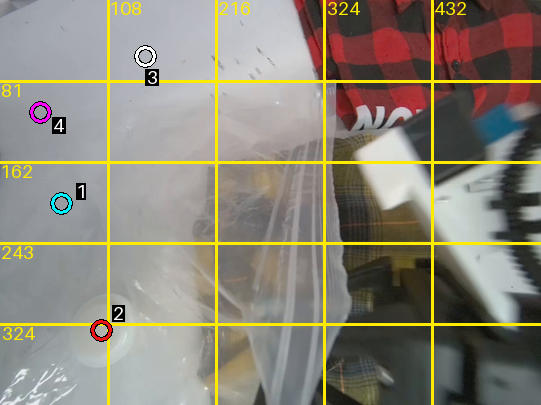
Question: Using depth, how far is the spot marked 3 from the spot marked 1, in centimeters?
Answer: Estimated: 16.7 centimetres.

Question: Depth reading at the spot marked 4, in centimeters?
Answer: The depth is 22.2 centimetres.

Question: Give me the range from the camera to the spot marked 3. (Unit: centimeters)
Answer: Approximately 24.9 centimetres.

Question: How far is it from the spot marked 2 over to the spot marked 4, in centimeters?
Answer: About 20.7 centimetres, straight-line.

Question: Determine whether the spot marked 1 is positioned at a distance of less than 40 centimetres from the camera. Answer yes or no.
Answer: Yes

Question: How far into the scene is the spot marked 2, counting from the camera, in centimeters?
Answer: About 19.0 centimetres.

